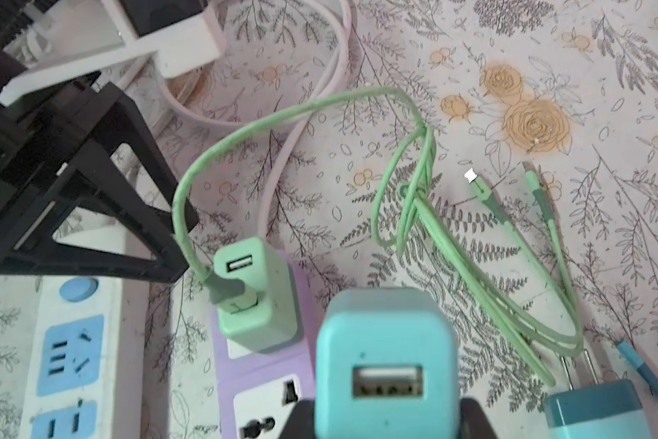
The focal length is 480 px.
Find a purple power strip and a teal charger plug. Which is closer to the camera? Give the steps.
Purple power strip: at (242, 372), depth ≈ 24.1 cm
Teal charger plug: at (388, 419), depth ≈ 7.9 cm
Depths: 7.9 < 24.1
Closer to the camera: teal charger plug
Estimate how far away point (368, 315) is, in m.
0.08
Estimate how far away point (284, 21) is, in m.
0.40
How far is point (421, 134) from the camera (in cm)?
31.8
